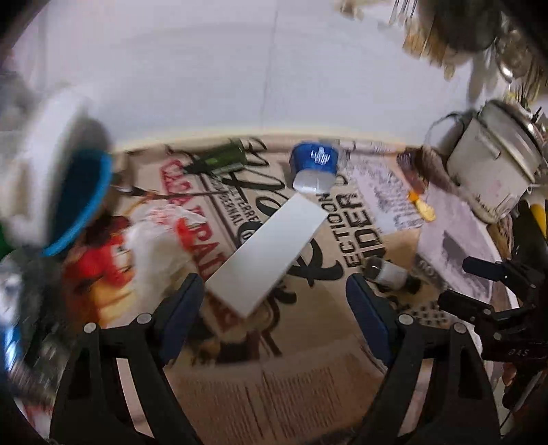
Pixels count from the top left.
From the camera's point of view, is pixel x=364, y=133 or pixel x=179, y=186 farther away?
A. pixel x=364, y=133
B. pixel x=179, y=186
A. pixel x=364, y=133
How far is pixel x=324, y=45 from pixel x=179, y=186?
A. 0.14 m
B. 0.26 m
B. 0.26 m
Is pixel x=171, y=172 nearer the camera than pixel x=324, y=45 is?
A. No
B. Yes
A. No
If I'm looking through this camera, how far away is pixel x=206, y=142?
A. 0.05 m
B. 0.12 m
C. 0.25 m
C. 0.25 m
